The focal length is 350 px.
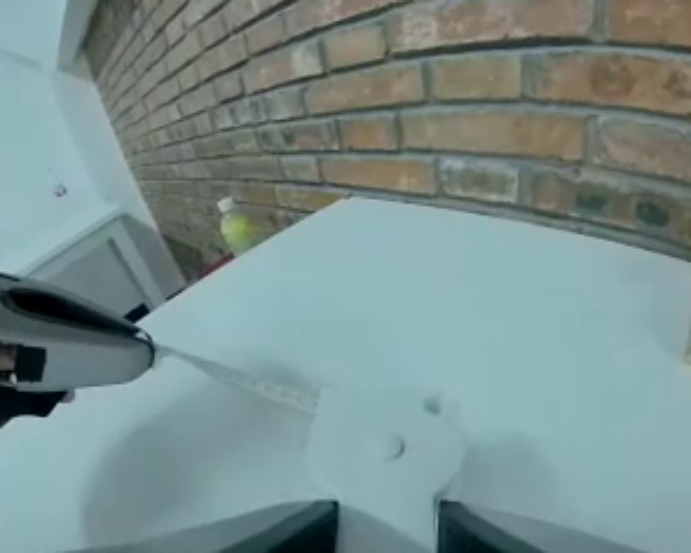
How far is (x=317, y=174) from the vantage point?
0.626m

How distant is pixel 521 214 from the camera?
378 mm

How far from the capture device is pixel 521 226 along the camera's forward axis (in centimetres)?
37.2

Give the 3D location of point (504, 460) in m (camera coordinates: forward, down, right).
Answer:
(0.159, 0.097, 0.084)

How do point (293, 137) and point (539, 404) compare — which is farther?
point (293, 137)

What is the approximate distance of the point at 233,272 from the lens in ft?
1.452

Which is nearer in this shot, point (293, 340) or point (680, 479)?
point (680, 479)

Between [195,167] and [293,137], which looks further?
[195,167]

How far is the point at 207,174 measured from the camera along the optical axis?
98.0 centimetres

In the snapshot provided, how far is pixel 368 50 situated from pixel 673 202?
0.385 m

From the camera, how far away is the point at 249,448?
0.211m

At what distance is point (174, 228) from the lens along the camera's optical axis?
1.552 metres

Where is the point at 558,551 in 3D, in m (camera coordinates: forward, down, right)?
(0.057, 0.062, 0.048)

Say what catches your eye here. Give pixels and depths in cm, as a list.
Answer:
- white tape measure case (385, 444): 10.9 cm

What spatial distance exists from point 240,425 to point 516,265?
10.71 inches

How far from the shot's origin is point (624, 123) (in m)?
0.253

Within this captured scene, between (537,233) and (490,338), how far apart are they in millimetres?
177

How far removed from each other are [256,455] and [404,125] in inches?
16.13
